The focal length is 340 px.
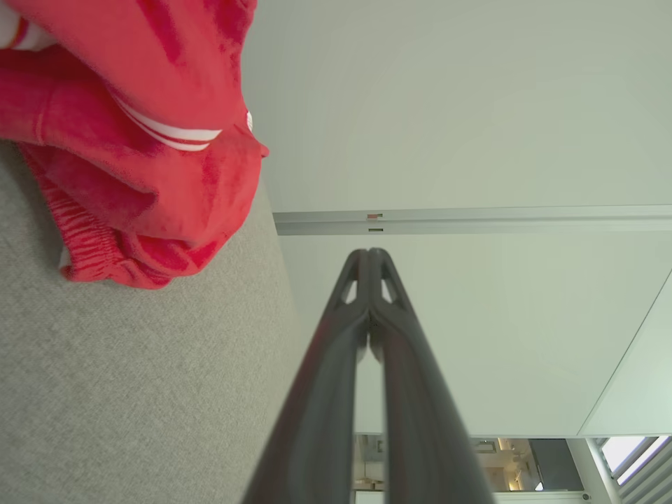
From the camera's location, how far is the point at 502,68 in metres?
0.568

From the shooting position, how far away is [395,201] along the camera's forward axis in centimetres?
74.9

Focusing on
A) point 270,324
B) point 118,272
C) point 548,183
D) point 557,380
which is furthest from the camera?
point 557,380

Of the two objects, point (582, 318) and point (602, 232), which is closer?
point (602, 232)

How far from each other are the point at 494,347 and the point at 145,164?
1058 millimetres

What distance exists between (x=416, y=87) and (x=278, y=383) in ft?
1.782

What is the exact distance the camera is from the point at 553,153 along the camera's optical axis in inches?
25.25

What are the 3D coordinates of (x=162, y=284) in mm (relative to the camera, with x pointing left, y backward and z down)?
(100, -202, 18)

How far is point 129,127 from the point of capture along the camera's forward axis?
13.5 cm

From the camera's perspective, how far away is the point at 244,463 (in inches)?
13.54

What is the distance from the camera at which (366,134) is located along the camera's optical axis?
670 mm

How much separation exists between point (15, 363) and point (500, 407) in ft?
4.364

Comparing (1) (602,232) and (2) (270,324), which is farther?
(1) (602,232)

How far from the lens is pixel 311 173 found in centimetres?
73.5

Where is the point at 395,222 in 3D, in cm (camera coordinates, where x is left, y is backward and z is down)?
(-13.7, -78.4, -7.0)

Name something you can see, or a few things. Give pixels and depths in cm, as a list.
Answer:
- garment [140,140]: 13.8 cm

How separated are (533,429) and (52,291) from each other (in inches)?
58.84

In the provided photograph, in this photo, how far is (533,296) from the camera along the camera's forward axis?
0.857 meters
